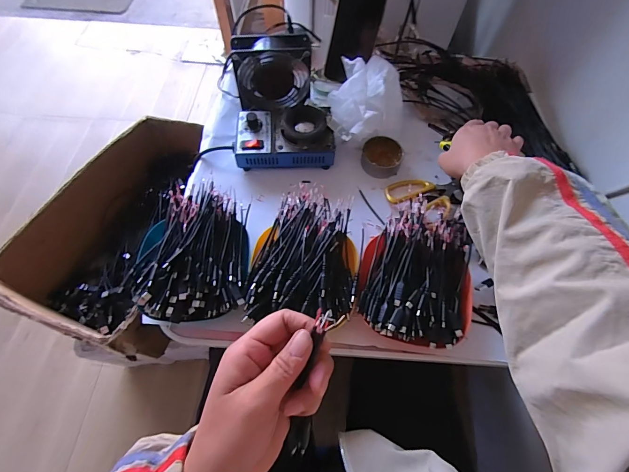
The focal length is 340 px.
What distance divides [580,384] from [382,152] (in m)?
0.390

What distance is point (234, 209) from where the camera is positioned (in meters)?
0.461

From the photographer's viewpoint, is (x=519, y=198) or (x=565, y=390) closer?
(x=565, y=390)

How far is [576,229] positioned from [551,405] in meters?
0.142

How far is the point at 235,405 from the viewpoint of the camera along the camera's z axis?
0.746 feet

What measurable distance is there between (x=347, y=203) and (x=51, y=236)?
22.93 inches

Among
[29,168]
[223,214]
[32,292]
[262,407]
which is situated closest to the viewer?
[262,407]

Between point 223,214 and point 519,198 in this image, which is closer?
point 519,198

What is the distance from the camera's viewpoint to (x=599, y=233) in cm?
27.7

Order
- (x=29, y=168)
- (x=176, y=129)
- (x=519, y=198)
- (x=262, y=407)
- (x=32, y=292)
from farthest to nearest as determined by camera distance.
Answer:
(x=29, y=168)
(x=176, y=129)
(x=32, y=292)
(x=519, y=198)
(x=262, y=407)

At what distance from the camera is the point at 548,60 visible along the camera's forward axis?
60.0cm

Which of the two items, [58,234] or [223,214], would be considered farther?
[58,234]

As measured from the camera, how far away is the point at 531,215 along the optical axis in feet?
1.026

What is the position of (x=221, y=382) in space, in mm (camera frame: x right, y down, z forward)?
(-63, 99, 236)

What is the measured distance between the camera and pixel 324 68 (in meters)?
0.588

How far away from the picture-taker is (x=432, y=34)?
656 millimetres

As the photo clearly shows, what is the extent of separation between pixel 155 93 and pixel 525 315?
1.459m

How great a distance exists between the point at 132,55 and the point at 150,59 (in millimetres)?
84

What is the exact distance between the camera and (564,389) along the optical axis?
0.789 feet

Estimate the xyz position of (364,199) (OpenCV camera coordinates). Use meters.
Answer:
(0.076, -0.056, 0.515)

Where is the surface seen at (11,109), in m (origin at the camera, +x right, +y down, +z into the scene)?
(-1.117, -0.466, 1.248)

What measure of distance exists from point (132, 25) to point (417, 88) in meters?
1.578

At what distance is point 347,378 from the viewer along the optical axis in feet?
1.732
